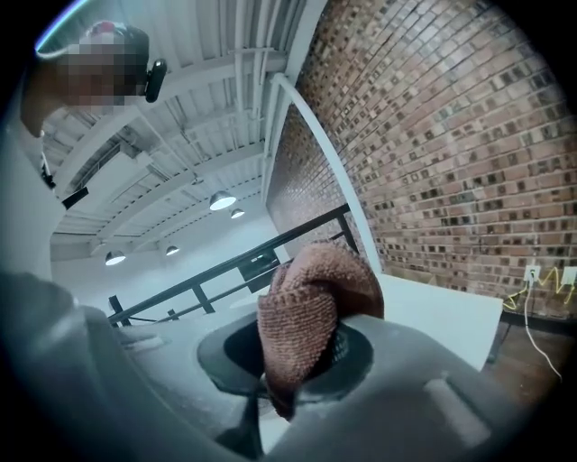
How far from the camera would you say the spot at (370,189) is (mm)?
About 978 mm
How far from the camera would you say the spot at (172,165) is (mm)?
About 1919 mm
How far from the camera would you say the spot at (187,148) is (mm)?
About 1771 mm
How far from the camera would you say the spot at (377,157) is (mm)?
About 792 mm
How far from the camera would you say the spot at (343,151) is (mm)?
About 1034 mm
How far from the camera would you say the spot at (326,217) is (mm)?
About 1175 mm
